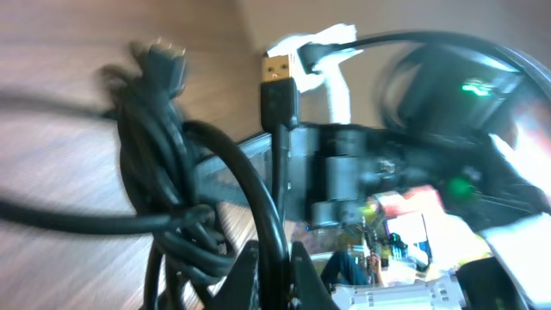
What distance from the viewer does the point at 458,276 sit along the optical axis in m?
0.390

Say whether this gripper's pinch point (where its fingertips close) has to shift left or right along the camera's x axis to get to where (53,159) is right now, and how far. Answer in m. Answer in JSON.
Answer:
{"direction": "left", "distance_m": 0.217}

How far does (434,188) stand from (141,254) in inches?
12.90

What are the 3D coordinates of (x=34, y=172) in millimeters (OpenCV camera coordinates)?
(-222, 15, 253)

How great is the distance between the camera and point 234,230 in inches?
21.27

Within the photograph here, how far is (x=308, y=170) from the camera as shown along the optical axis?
18.1cm

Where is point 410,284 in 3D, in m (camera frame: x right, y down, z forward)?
(0.205, 0.197, 0.424)

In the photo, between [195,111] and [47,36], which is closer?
[47,36]

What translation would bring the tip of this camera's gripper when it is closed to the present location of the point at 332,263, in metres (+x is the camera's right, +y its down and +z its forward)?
(0.370, 0.672, 1.721)

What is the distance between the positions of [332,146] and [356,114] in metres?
0.726

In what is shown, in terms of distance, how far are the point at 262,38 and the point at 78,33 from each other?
0.603 m

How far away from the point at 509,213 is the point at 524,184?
2.5cm

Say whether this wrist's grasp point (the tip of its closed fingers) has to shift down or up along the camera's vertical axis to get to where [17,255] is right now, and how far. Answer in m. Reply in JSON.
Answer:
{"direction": "down", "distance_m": 0.049}

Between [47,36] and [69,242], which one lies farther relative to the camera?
[47,36]

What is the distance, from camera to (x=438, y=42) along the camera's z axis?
17.7 centimetres

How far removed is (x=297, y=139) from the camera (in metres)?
0.179

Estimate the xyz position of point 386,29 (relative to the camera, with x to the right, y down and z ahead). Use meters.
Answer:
(0.303, -0.347, 0.763)

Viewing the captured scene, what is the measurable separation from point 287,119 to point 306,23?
77.1 cm

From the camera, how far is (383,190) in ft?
0.693

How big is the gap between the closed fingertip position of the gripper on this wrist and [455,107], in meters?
0.159

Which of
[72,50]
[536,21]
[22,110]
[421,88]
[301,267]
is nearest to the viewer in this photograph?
[301,267]

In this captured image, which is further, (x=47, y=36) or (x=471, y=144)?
(x=47, y=36)

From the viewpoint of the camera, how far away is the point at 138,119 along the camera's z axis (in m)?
0.109

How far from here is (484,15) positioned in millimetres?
706

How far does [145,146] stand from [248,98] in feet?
2.124

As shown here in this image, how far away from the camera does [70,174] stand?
0.925ft

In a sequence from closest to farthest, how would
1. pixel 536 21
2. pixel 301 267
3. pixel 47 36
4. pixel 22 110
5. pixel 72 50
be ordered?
pixel 301 267 < pixel 22 110 < pixel 47 36 < pixel 72 50 < pixel 536 21
